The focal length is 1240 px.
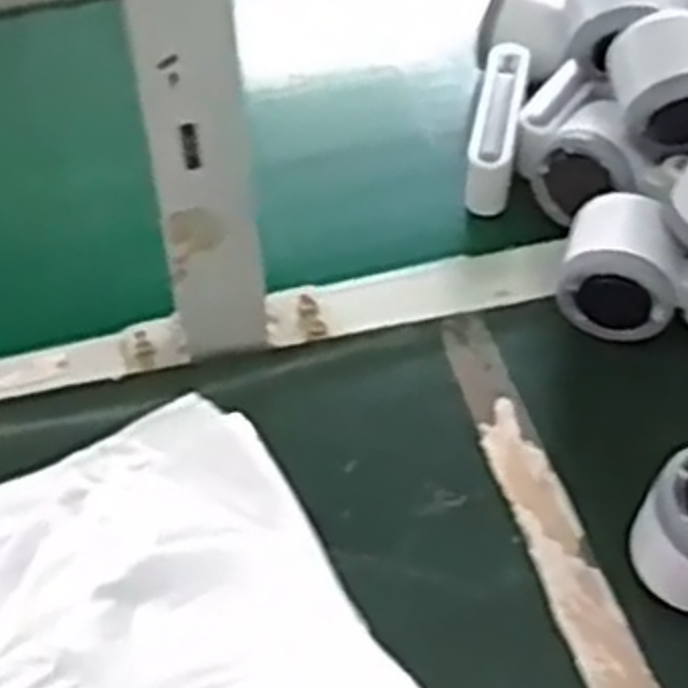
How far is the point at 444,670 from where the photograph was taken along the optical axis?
0.489 metres

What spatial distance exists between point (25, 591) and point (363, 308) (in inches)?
9.37

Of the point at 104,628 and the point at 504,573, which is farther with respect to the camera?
the point at 504,573

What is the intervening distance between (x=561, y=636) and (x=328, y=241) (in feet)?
0.882

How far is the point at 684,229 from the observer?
59.4 cm

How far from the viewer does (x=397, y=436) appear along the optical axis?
1.920 ft

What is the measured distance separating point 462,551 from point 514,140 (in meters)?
0.248

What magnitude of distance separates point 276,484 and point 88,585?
81 millimetres

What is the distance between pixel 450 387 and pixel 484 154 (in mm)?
141

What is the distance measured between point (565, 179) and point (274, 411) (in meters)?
0.208

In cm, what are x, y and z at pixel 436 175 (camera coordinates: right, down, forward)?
(5.2, -9.5, 69.4)

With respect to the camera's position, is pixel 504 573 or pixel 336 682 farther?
pixel 504 573

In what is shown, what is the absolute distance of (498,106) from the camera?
689 millimetres

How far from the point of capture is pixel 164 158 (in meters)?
0.510

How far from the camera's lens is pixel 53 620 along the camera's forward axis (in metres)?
0.461

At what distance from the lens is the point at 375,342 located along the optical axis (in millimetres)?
610

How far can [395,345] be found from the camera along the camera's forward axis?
614 mm

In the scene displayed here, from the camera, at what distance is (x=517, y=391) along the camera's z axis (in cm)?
60.2

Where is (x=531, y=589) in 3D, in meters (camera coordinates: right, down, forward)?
(0.081, 0.107, 0.532)

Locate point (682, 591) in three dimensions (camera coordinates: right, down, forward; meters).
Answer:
(0.145, 0.106, 0.520)
